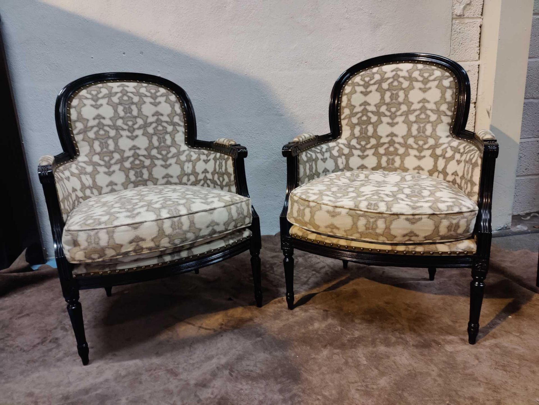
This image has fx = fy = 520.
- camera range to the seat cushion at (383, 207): 1.41 m
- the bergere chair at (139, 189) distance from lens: 1.69 m
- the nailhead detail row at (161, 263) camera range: 1.46 m
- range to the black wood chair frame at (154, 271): 1.47 m
